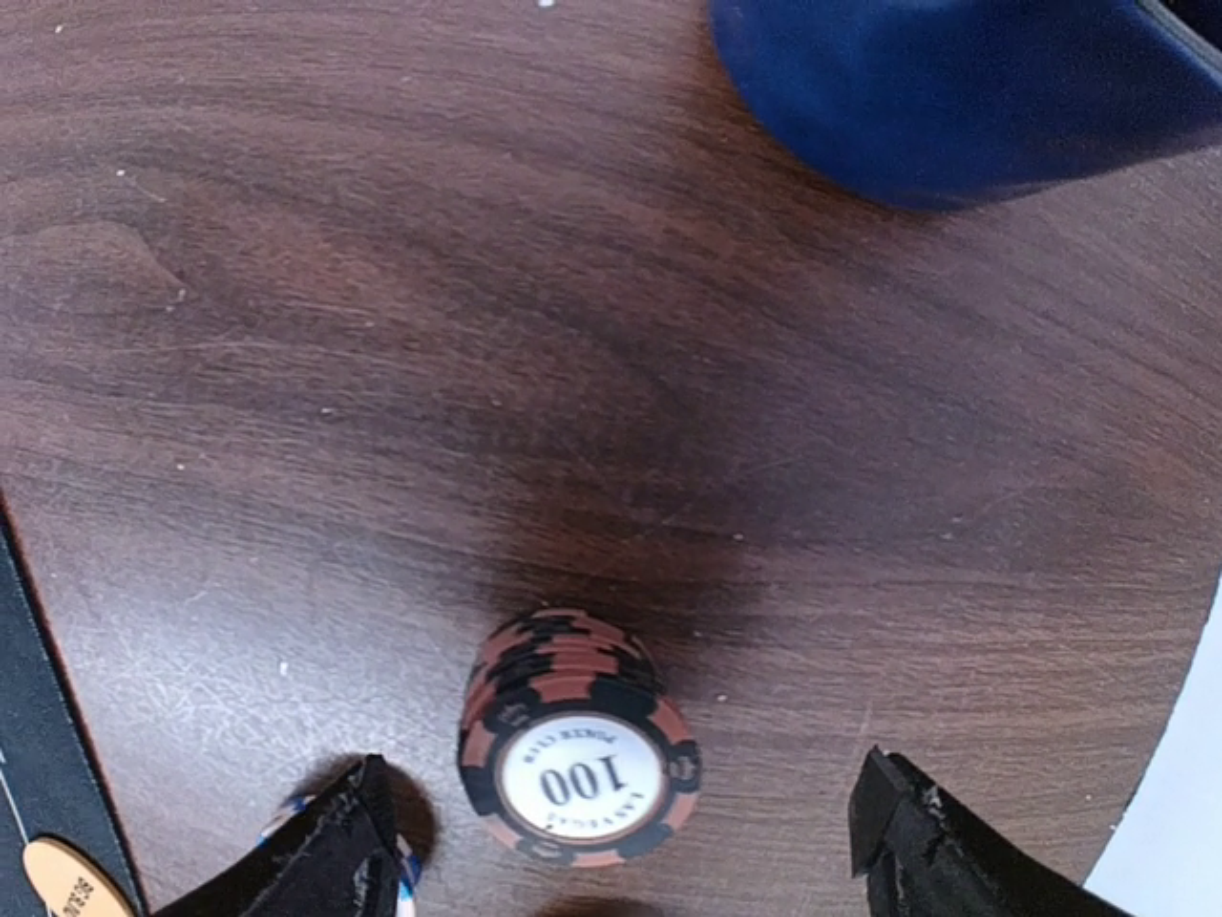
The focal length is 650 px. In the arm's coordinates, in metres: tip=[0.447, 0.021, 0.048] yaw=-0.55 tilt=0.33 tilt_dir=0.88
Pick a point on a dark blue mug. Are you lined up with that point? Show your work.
Dark blue mug: pixel (927, 104)
Going straight down, the gripper lands at: (629, 786)
Offset right in the image ≈ 0.039 m
Offset up in the image ≈ 0.100 m
Image right, in the arm's axes = (cos(yaw), sin(yaw)) = (cos(-0.55), sin(-0.55)) = (0.853, -0.523)
Image up, in the arm's axes = (-sin(yaw), cos(yaw)) = (0.523, 0.853)
Move = offset right * image right + offset up * image up = 0.039 * (0.853, -0.523) + 0.100 * (0.523, 0.853) = (0.086, 0.065) m
Target = tip + move = (0.447, 0.021) + (0.086, 0.065) = (0.533, 0.086) m
Length of the move = sqrt(0.086^2 + 0.065^2) = 0.108 m
Lined up (within 0.02 m)? 0.108 >= 0.02, so no
